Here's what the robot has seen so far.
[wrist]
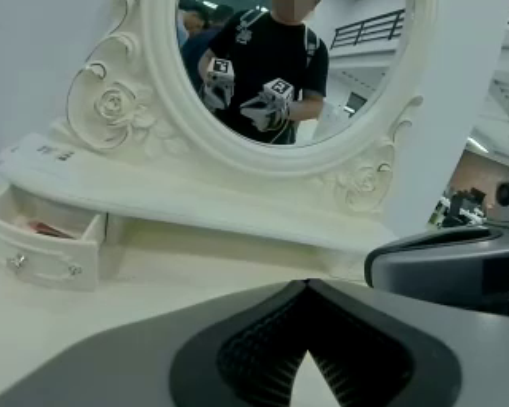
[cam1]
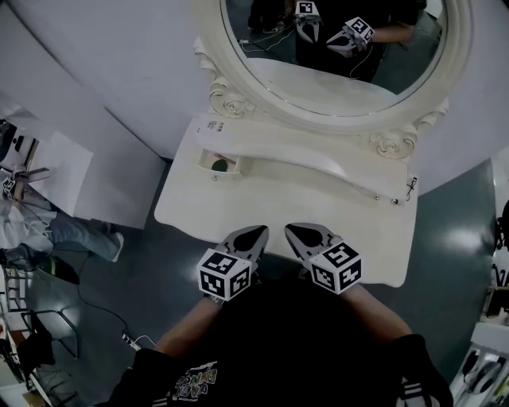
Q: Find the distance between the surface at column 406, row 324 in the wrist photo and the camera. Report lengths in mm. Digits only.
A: 64
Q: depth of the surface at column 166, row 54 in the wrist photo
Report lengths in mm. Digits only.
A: 318
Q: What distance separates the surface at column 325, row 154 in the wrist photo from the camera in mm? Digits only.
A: 451
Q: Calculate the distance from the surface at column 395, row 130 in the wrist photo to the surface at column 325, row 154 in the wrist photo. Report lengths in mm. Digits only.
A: 176
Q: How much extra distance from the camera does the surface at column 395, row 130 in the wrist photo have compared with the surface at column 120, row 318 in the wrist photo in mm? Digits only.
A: 183
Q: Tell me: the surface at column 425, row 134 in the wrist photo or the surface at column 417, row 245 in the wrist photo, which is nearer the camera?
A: surface at column 417, row 245 in the wrist photo
